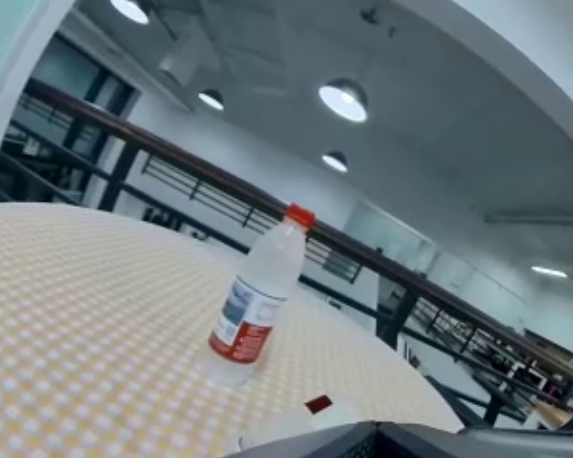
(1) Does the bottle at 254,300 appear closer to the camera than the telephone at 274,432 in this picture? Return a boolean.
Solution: false
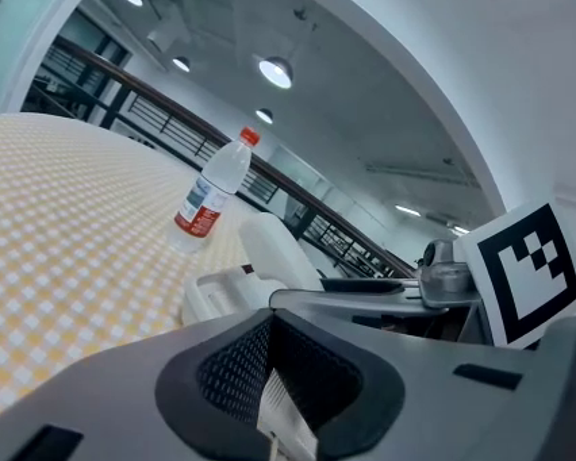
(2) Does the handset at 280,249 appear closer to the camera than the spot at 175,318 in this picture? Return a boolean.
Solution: true
